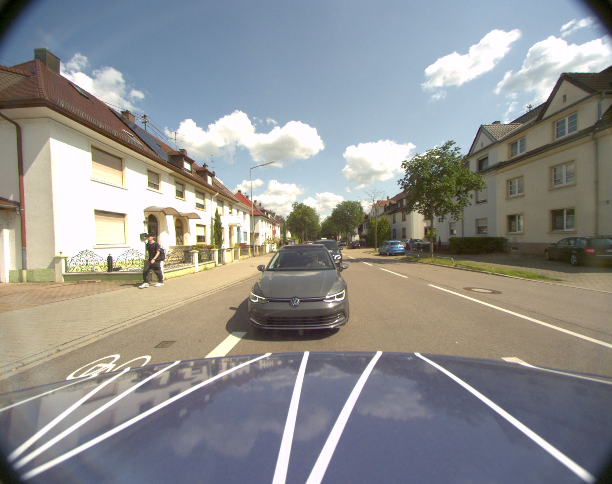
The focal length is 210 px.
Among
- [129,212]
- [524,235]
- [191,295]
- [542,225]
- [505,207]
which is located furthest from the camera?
[505,207]

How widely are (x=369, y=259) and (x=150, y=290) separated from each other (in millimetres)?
15037

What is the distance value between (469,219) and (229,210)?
26079 mm

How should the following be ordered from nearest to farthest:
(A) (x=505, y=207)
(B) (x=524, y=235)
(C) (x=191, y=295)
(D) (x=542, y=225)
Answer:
(C) (x=191, y=295) < (D) (x=542, y=225) < (B) (x=524, y=235) < (A) (x=505, y=207)

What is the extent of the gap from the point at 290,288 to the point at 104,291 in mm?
7345

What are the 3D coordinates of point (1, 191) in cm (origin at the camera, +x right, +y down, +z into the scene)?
(-1119, -195, 786)

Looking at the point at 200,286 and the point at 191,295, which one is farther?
the point at 200,286

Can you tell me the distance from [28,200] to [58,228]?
1.33 meters

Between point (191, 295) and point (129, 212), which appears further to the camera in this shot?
point (129, 212)

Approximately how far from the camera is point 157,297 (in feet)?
21.0

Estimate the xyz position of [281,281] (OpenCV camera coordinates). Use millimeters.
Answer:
(-495, 716, 4135)

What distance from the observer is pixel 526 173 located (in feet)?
53.8

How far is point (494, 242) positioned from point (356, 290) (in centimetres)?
1805

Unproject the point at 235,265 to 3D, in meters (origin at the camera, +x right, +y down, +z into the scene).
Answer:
(-4.60, 1.38, 13.86)

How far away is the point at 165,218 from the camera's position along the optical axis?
14025 mm

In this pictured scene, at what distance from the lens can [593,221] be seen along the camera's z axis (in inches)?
495

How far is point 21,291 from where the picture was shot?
717cm

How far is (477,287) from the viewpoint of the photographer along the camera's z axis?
7.29m

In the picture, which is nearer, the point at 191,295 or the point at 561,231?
the point at 191,295

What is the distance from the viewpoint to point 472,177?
1359cm

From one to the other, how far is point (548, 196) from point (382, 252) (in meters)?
12.2

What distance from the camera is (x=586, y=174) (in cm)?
1283

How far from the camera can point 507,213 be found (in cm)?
1809
